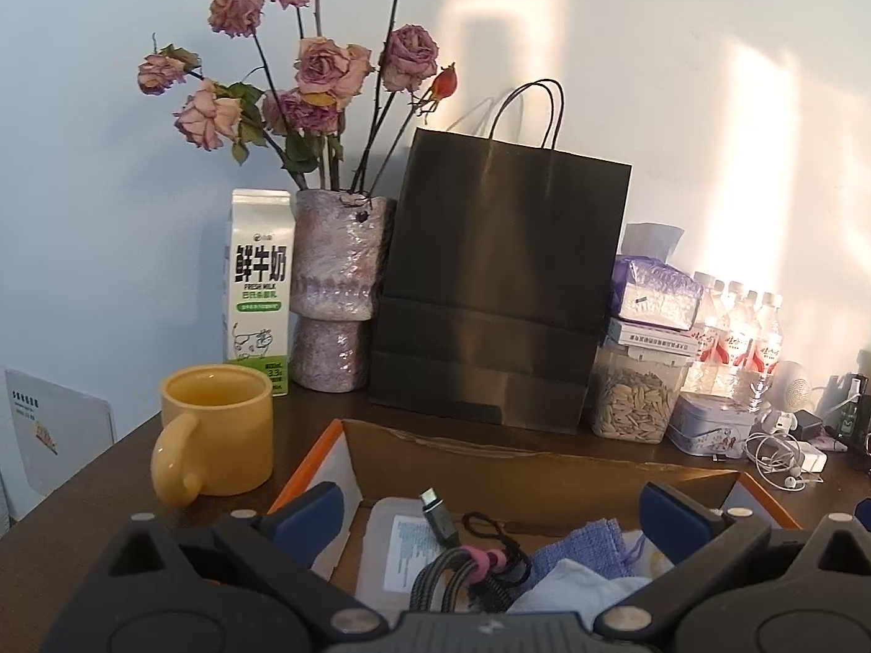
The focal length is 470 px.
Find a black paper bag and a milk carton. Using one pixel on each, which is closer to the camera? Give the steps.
Black paper bag: pixel (503, 238), depth ≈ 51.1 cm
Milk carton: pixel (262, 225), depth ≈ 43.7 cm
Comparison: 43.7 < 51.1
Closer to the camera: milk carton
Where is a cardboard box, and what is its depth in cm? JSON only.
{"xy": [542, 496], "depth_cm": 34.1}
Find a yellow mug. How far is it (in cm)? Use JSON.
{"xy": [214, 445], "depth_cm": 29.0}
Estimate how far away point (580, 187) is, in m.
0.49
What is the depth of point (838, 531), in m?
0.07
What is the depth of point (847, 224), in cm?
60.5
